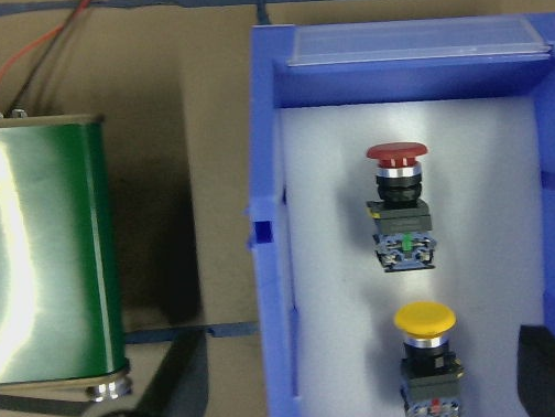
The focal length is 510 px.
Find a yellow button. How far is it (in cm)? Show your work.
Location: (421, 319)
Edges: (394, 319), (455, 319)
Size in pixels = 455 - 394 = 61 px
True size ~ 4.0 cm
Depth = focal length * true size / size in pixels = 510 * 4.0 / 61 = 33.4 cm
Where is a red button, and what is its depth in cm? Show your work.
Location: (401, 153)
Edges: (366, 154), (421, 154)
Size in pixels = 421 - 366 = 55 px
True size ~ 3.6 cm
Depth = focal length * true size / size in pixels = 510 * 3.6 / 55 = 33.4 cm
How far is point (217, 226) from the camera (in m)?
0.371
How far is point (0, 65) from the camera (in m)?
0.357
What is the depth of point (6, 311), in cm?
29.8
